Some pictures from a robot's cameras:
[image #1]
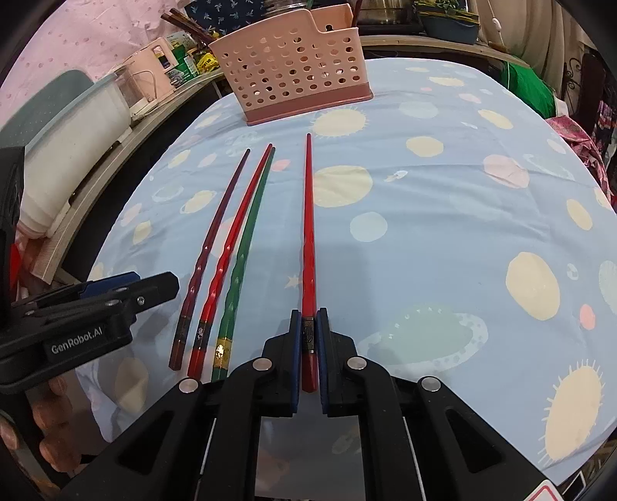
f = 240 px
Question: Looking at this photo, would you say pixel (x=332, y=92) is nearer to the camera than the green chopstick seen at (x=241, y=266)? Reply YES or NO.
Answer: NO

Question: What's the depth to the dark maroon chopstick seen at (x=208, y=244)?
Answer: Depth: 18.7 cm.

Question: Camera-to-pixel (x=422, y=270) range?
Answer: It's about 12.8 cm away.

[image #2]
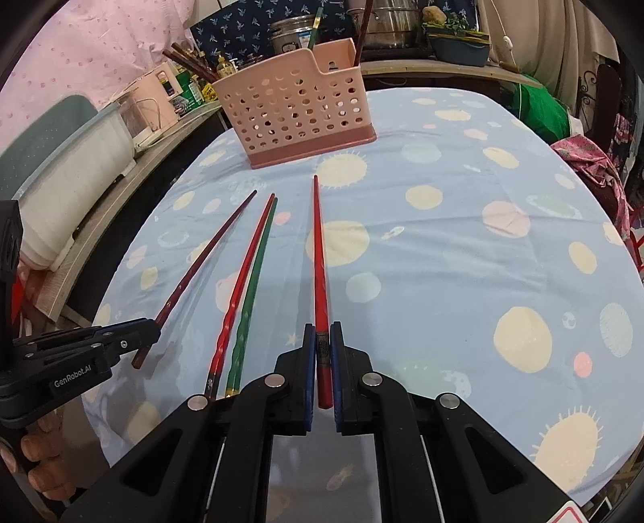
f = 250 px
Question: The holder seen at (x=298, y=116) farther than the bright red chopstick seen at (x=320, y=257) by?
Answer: That's about 9.7 cm.

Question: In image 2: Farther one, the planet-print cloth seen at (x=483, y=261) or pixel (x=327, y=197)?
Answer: I'd go with pixel (x=327, y=197).

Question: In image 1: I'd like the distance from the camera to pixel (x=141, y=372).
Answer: 13.9 cm.

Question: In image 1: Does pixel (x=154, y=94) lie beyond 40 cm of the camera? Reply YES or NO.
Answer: YES

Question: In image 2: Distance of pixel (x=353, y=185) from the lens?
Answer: The depth is 24.6 cm.

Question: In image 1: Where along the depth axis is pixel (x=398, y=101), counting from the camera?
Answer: Somewhere near 24.0 cm.

